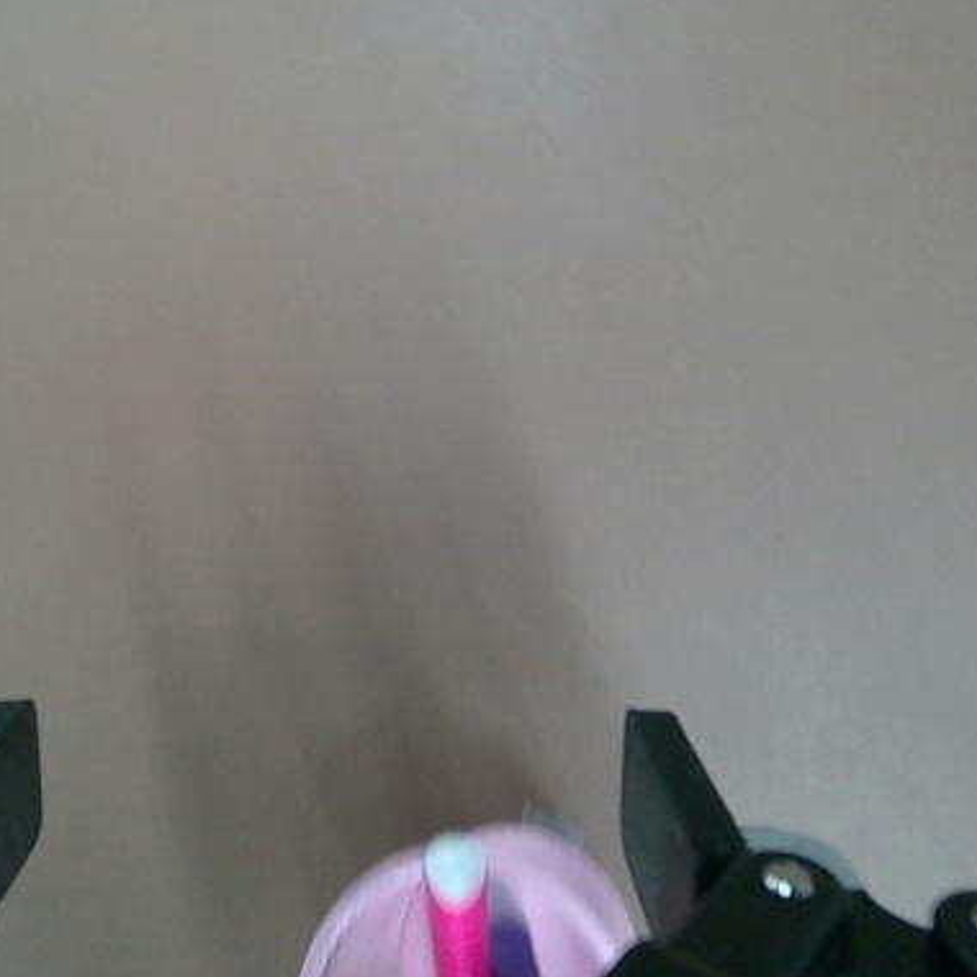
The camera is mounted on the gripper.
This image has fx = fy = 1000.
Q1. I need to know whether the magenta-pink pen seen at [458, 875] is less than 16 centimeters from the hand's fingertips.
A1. Yes

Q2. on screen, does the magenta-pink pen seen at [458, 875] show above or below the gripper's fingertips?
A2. Below

